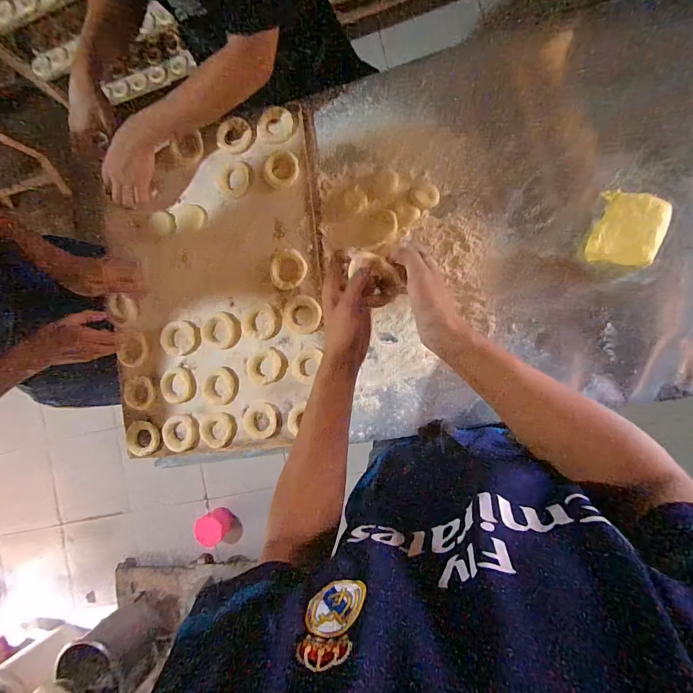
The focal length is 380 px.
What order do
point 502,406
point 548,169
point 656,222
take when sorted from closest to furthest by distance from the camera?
1. point 502,406
2. point 656,222
3. point 548,169

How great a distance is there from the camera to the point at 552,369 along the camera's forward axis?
2.027 feet

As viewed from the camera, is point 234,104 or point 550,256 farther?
point 234,104

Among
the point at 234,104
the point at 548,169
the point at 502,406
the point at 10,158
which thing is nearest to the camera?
the point at 502,406

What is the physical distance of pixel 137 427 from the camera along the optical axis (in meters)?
0.737

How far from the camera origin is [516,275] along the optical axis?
642 mm

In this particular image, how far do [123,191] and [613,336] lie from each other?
0.866 metres

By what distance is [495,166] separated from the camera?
0.648 meters

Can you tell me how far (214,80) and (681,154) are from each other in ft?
2.522

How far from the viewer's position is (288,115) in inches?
26.95

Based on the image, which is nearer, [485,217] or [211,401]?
[485,217]

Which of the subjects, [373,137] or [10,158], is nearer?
[373,137]

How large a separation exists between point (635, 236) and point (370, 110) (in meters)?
0.482

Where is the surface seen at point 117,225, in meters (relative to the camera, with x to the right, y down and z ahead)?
(-0.420, -0.222, 0.704)

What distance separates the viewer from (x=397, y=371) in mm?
675

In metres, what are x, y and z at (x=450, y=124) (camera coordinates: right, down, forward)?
(0.178, -0.381, 0.659)

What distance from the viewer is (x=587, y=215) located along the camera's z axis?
24.31 inches

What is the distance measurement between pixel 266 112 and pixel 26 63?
1.501m

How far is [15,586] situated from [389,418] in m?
2.378

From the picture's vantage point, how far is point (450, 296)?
457mm

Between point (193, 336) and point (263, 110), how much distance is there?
1.414 feet

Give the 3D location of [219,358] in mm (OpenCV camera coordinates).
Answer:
(-237, 23, 715)

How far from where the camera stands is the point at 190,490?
5.925ft
